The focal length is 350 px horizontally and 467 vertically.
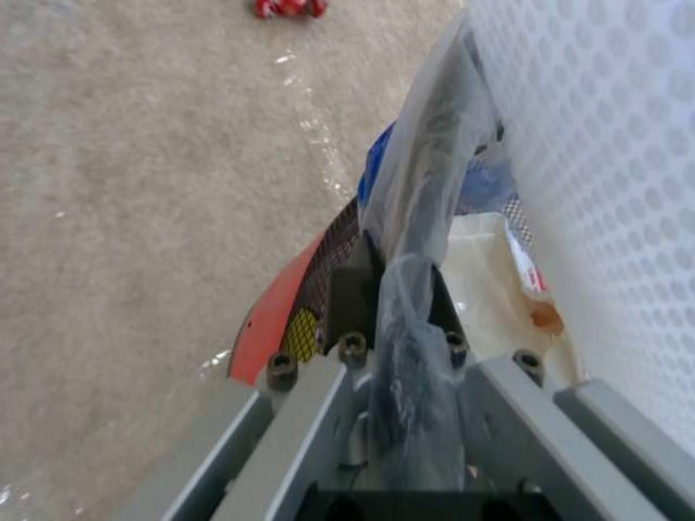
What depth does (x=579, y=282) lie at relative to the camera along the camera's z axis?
123 mm

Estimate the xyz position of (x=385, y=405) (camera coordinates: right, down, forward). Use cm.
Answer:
(1.0, 2.8, 9.1)

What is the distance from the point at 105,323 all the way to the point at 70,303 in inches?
1.28

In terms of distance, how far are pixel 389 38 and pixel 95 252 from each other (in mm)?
569

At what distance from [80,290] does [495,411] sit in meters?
0.388

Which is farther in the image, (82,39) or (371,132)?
(371,132)

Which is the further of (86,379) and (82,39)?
(82,39)

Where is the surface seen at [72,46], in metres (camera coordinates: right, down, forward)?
(-0.310, -0.179, 0.400)

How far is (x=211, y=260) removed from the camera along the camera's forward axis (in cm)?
40.6

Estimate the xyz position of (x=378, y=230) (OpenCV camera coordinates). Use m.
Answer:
(0.012, -0.008, 0.132)

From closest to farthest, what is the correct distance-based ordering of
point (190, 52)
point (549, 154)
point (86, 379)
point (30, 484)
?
point (549, 154), point (30, 484), point (86, 379), point (190, 52)

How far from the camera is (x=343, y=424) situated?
86 millimetres

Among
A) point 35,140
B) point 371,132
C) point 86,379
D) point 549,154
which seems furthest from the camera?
point 371,132

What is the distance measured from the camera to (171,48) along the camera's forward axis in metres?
0.458

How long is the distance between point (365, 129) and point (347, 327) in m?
0.510

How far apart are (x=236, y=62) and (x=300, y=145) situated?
123 millimetres

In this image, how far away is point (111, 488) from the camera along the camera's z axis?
309mm

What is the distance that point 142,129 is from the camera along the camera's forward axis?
1.349ft

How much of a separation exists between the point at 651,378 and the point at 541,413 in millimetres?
66

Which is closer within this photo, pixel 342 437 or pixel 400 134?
pixel 342 437

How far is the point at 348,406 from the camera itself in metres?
0.089

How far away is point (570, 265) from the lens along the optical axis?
0.124 metres

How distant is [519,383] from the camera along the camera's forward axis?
0.258ft
